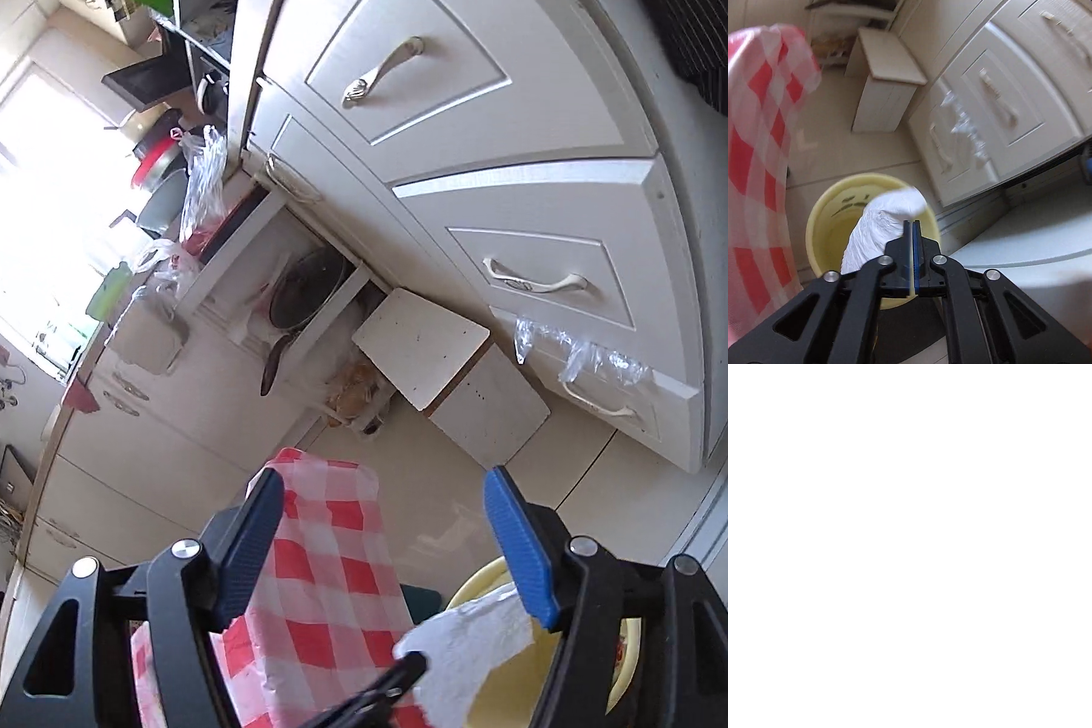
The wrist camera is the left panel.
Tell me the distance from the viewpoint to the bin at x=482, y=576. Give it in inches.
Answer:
13.3
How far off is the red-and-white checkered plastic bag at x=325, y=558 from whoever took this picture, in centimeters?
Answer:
43.4
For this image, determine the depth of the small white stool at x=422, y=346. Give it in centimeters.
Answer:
65.4
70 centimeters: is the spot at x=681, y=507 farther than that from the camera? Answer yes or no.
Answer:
No.
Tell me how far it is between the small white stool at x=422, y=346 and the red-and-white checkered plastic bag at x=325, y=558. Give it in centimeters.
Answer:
38.9
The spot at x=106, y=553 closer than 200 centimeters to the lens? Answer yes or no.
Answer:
Yes.
